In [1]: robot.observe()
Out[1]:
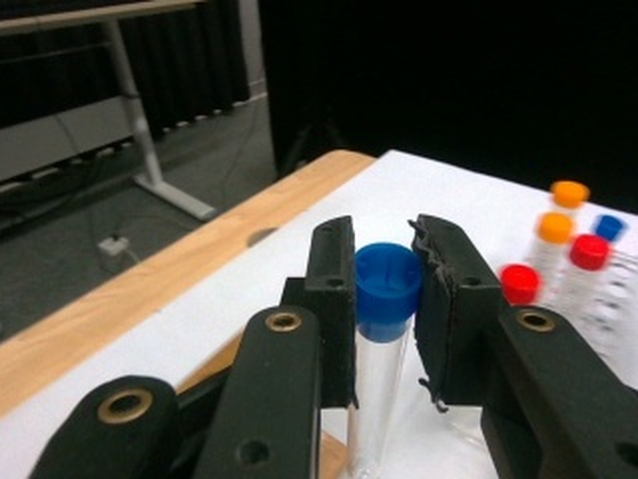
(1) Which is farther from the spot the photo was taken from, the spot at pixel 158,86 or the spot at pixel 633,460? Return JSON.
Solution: {"result": "spot at pixel 158,86"}
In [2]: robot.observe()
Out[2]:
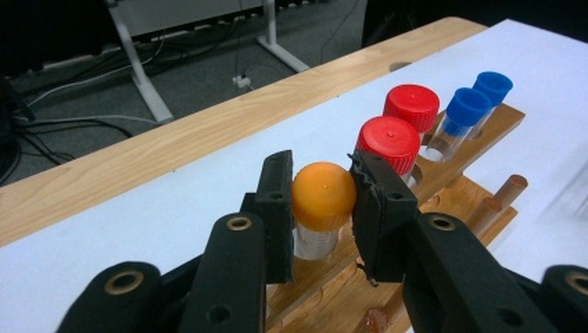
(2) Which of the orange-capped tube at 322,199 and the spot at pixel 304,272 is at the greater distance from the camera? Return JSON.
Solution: {"result": "spot at pixel 304,272"}
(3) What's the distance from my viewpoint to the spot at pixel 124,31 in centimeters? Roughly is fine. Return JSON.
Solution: {"result_cm": 130}
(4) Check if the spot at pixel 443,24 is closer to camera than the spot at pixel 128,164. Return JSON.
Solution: {"result": false}
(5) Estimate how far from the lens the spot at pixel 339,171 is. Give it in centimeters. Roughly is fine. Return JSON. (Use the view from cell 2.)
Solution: {"result_cm": 9}
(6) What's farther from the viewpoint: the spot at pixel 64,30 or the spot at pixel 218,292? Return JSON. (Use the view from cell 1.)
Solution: {"result": "spot at pixel 64,30"}
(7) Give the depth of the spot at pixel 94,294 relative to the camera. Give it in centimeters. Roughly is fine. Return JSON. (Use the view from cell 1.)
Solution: {"result_cm": 43}
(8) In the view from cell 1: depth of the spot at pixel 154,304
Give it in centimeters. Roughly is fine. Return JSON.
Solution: {"result_cm": 42}
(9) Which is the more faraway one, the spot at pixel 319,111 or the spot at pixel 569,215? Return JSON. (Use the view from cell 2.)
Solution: {"result": "spot at pixel 319,111"}
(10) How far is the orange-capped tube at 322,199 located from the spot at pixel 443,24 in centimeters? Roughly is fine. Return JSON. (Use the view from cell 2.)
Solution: {"result_cm": 61}
